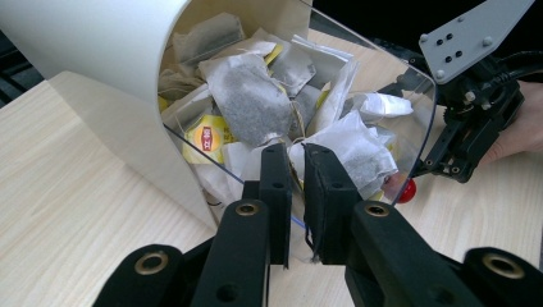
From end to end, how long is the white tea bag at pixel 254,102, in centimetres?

5.5 cm

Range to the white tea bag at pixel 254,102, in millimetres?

157 mm

